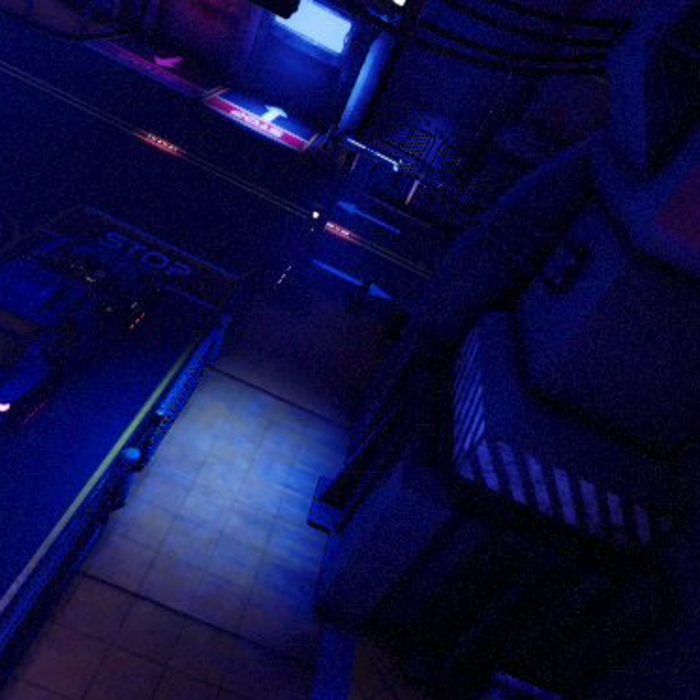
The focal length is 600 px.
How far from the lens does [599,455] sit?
23.7ft

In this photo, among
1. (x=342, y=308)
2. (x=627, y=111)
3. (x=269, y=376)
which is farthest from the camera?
(x=342, y=308)

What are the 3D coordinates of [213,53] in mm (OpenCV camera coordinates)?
(-6659, -14254, 29558)

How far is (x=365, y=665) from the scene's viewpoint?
320 inches

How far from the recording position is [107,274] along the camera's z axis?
34.9ft

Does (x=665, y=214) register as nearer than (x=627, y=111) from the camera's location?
Yes

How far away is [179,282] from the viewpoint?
13.9 metres

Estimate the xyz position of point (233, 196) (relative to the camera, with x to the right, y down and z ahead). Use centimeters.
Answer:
(-367, -478, 1899)

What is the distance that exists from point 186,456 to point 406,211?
1749 cm

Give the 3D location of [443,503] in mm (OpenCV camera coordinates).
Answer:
(1117, 1859, 7146)

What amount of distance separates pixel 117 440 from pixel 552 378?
6.75m

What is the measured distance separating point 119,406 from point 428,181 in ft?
21.2

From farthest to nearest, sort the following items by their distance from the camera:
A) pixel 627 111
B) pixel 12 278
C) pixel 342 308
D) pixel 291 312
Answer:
1. pixel 342 308
2. pixel 291 312
3. pixel 12 278
4. pixel 627 111

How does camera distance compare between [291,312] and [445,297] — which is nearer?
[445,297]

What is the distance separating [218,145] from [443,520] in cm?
1840

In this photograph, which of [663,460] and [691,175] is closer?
[691,175]

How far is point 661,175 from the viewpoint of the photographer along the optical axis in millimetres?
5869

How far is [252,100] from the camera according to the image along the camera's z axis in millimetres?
28222

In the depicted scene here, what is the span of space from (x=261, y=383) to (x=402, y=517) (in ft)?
18.0

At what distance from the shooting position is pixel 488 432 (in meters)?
7.10

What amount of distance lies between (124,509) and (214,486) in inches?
57.8

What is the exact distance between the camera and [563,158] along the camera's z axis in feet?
31.0

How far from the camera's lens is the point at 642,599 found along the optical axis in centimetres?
738
